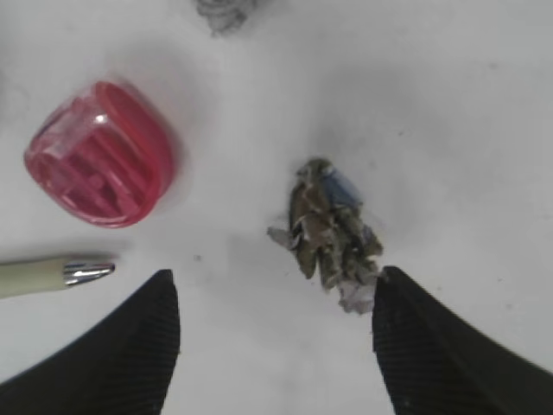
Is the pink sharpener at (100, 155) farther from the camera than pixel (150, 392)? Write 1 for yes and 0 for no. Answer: 1
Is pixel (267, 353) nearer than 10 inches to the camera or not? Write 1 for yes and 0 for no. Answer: 1
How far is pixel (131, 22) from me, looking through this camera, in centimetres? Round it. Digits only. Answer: 13
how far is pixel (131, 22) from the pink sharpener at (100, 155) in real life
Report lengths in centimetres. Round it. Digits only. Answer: 4
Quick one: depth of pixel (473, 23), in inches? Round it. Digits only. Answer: 5
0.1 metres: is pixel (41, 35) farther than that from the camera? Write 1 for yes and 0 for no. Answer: 1
